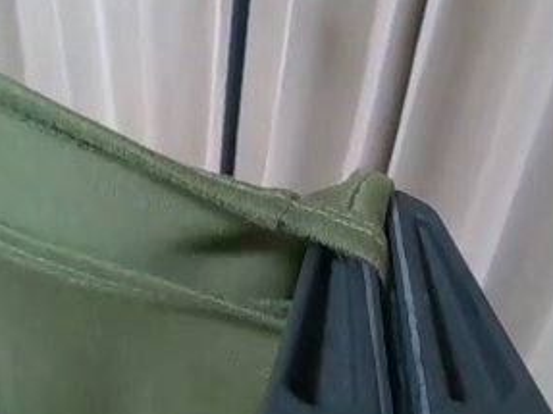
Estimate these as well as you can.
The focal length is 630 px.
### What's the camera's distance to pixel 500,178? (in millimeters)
841mm

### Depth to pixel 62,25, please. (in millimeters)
1241mm

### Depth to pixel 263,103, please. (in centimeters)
107.1cm

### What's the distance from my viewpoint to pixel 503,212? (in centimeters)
85.6cm

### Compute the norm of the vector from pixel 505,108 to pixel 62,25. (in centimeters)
85.5cm

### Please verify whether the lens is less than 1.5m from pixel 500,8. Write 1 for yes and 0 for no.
1

